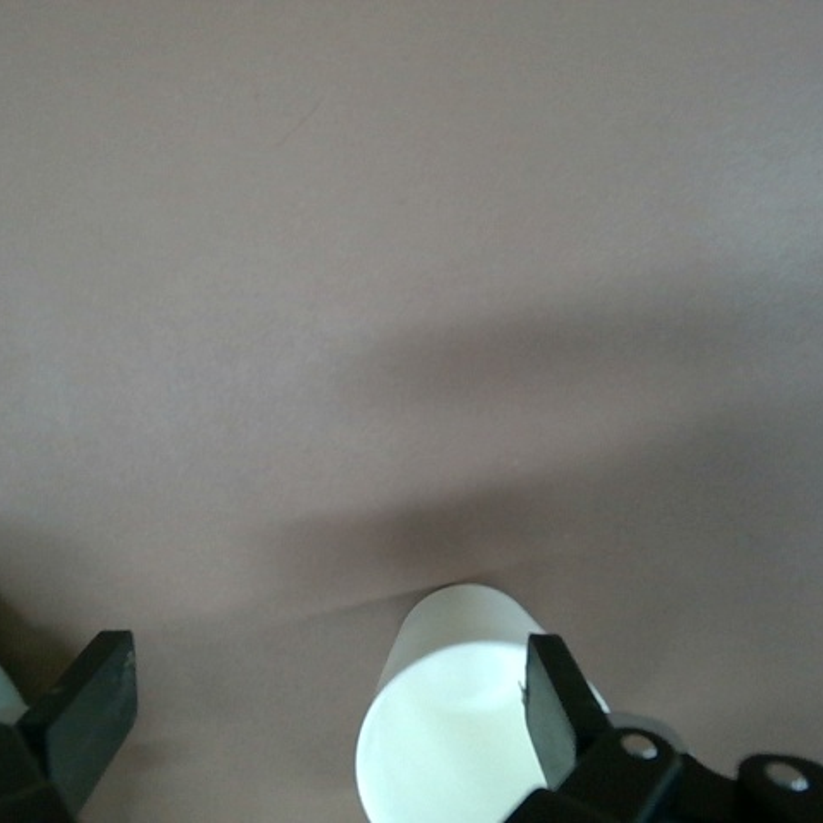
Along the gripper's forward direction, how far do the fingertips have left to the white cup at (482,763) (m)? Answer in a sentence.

Moving straight along its axis, the tool tip reaches the level of the white cup at (482,763) after 0.073m.

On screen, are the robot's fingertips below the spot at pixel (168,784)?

No.

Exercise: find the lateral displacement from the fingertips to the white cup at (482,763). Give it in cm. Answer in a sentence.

Seen from the wrist camera, the white cup at (482,763) is offset from the fingertips by 5.1cm right.

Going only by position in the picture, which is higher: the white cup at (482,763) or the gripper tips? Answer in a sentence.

In the picture, the gripper tips appear higher than the white cup at (482,763).

